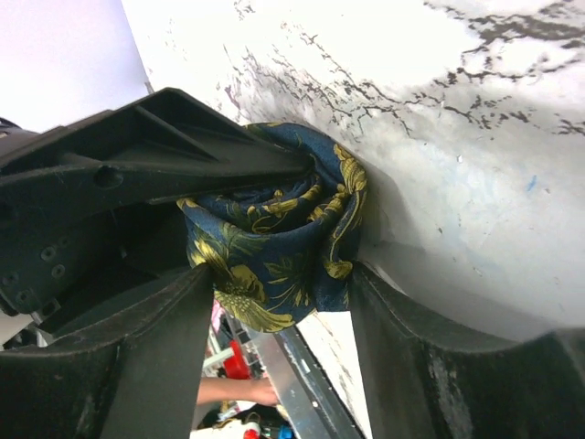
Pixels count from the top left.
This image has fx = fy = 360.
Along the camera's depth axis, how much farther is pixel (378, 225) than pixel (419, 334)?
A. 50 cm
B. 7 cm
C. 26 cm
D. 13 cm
B.
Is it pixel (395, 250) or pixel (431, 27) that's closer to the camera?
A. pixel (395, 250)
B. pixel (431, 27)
B.
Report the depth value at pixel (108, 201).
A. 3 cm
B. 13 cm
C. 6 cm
B.
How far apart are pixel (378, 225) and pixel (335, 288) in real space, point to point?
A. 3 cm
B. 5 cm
A.
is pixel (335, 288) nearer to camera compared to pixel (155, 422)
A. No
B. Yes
A.
